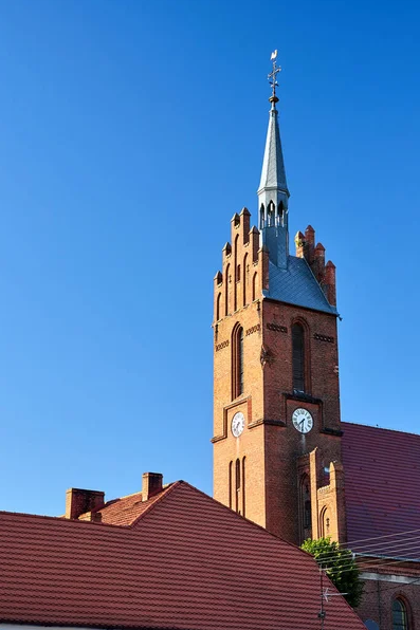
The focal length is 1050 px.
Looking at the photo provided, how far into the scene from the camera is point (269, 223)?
57.4 metres

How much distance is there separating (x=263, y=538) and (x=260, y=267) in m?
18.8

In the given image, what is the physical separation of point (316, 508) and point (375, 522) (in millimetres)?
3901

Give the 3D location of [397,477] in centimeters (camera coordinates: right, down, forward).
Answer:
(969, 841, 5423)

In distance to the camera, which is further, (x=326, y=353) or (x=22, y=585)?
(x=326, y=353)

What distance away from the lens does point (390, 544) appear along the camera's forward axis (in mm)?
49359

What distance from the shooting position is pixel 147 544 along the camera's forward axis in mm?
33882

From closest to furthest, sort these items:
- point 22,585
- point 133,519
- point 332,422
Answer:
point 22,585 < point 133,519 < point 332,422

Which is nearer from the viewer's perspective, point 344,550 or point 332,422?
point 344,550

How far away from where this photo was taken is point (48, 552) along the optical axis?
1225 inches

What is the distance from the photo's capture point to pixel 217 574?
113 ft

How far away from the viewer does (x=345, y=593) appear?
4114cm

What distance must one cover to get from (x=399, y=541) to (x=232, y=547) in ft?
52.6

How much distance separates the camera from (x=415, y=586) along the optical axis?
49268mm

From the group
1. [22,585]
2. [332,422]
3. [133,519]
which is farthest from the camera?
[332,422]

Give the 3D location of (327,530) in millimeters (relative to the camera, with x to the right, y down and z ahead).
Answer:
(5302, 9719, 47294)

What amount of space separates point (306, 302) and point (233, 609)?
23.9 meters

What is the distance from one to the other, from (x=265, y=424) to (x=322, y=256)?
1141 centimetres

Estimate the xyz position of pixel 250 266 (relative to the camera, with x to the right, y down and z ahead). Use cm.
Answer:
(209, -250, 5447)

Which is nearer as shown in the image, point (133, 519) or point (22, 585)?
point (22, 585)

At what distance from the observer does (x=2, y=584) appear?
28958 millimetres

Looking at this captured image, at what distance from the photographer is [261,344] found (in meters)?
51.8

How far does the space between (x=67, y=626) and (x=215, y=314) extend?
29534 millimetres
